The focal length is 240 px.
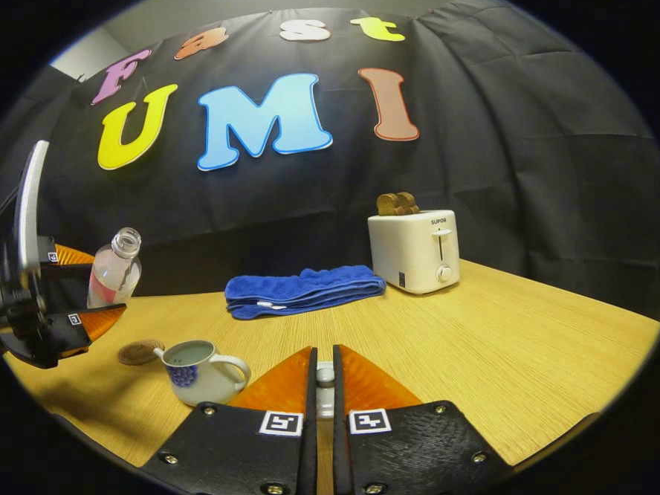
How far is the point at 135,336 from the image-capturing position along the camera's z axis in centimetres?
32.0

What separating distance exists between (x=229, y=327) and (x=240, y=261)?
0.273 metres

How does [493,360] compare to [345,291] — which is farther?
[345,291]

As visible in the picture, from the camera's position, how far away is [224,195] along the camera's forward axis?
58.7 centimetres

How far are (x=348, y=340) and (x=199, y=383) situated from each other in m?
0.205

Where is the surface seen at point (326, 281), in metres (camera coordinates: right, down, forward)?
(-0.007, 0.084, 0.512)

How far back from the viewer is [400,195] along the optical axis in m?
0.493

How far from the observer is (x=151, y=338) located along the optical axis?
0.317 meters

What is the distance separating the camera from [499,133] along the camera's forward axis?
55.7 centimetres

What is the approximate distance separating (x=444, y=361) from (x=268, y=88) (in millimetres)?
849

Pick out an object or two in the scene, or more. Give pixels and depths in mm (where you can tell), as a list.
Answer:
- small lid (326, 377)
- coaster (140, 351): 251 mm
- towel (302, 288): 480 mm

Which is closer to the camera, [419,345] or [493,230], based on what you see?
[419,345]

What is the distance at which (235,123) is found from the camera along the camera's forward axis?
1.865ft

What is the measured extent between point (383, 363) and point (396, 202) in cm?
36.6

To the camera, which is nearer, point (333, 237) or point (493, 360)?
point (493, 360)

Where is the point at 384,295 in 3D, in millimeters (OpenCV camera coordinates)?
(109, 108, 457)

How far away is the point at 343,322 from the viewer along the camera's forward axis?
0.359m

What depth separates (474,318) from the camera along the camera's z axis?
0.284 meters
